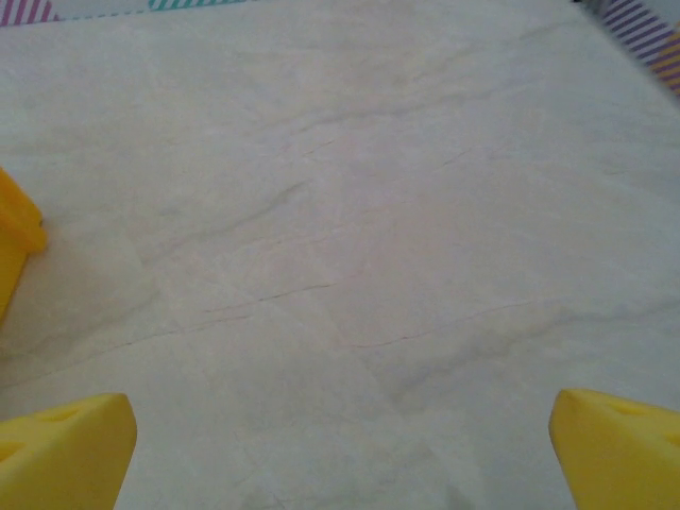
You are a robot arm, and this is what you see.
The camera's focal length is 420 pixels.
[request] Along the viewing direction, how far away is the surface at x=445, y=19?
[reply] 13.5 in
[request] Along the viewing direction, how far away is the surface at x=219, y=358?
[reply] 7.0 in
[request] Along the viewing direction, how far away is the surface at x=58, y=362?
[reply] 7.0 in
[request] Along the viewing direction, how far away is the surface at x=645, y=290?
[reply] 7.3 in
[request] Along the viewing direction, how far away is the surface at x=385, y=317?
[reply] 7.3 in
[request] Along the viewing direction, how far away is the surface at x=656, y=224?
[reply] 8.2 in
[request] How far is the surface at x=508, y=95 from where the picture was taken?
[reply] 10.9 in
[request] How much is the distance from the surface at x=385, y=317 to the surface at x=508, y=95?
[reply] 7.4 in
